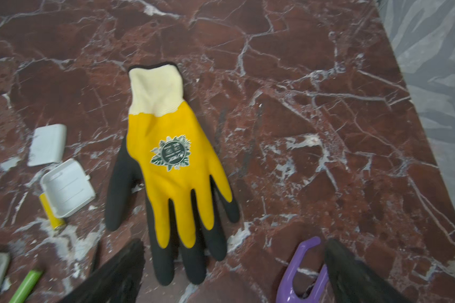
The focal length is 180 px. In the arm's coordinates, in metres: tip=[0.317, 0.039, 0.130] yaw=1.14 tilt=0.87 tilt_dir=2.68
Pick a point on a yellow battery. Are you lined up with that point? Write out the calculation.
Yellow battery: at (57, 222)
Where the gripper would land, going straight down: (226, 235)
Gap right in the picture ≈ -0.183 m
Gap up in the picture ≈ 0.014 m
Picture right, in the arm's axes = (cos(yaw), sin(yaw)) = (cos(1.14), sin(1.14)) = (0.418, 0.909)
Picture up, in the arm's axes = (-sin(yaw), cos(yaw)) = (-0.909, 0.418)
Move = gap right × picture right + gap up × picture up = -0.183 × (0.418, 0.909) + 0.014 × (-0.909, 0.418) = (-0.089, -0.160) m
Goal = tip + move = (0.317, 0.039) + (-0.089, -0.160) = (0.228, -0.121) m
Distance to move = √((-0.089)² + (-0.160)²) = 0.183 m
Lined up (within 0.02 m)? 0.183 ≥ 0.02, so no
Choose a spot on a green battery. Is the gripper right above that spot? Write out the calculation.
Green battery: at (30, 280)
Where the gripper would land, going straight down: (226, 235)
Gap right in the picture ≈ -0.190 m
Gap up in the picture ≈ -0.036 m
Picture right, in the arm's axes = (cos(yaw), sin(yaw)) = (cos(1.14), sin(1.14)) = (0.418, 0.909)
Picture up, in the arm's axes = (-sin(yaw), cos(yaw)) = (-0.909, 0.418)
Move = gap right × picture right + gap up × picture up = -0.190 × (0.418, 0.909) + (-0.036) × (-0.909, 0.418) = (-0.047, -0.188) m
Goal = tip + move = (0.317, 0.039) + (-0.047, -0.188) = (0.270, -0.149) m
Distance to move = √((-0.047)² + (-0.188)²) = 0.194 m
Lined up (within 0.02 m)? 0.194 ≥ 0.02, so no
